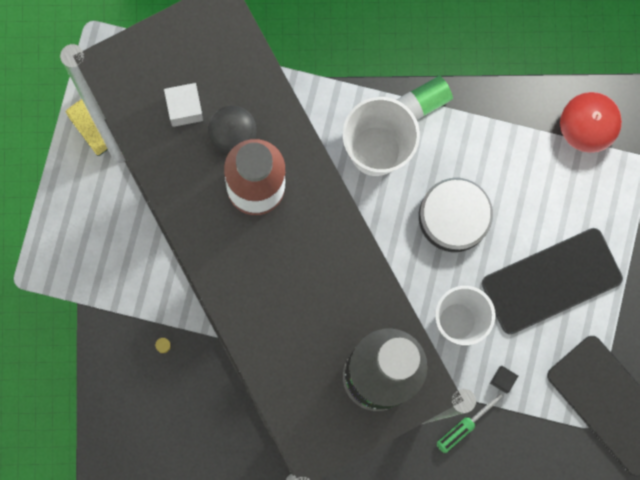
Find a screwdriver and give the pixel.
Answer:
(462,429)

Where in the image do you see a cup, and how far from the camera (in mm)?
(380,135), 1779 mm

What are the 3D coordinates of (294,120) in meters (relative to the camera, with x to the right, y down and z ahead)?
(-0.023, -0.107, 1.339)

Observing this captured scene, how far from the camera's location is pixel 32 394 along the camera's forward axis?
234.5 cm

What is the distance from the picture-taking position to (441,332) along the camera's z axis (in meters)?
1.67

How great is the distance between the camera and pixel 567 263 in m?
1.76

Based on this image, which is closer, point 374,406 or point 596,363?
point 374,406

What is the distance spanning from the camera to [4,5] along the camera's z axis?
243.6cm

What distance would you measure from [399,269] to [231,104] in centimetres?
48.1

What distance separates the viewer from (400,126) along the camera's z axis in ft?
5.71

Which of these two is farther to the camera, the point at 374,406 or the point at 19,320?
the point at 19,320

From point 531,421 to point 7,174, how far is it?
3.424 ft

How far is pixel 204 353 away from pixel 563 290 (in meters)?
0.43

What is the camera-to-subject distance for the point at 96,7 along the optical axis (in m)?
2.44

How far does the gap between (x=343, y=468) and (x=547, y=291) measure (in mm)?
316

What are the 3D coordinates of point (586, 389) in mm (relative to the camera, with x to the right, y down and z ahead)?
(310, 174, 1737)

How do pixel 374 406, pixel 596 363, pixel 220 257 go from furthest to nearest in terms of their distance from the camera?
pixel 596 363, pixel 220 257, pixel 374 406

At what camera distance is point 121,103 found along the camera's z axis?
52.59 inches

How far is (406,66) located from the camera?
2.44 meters
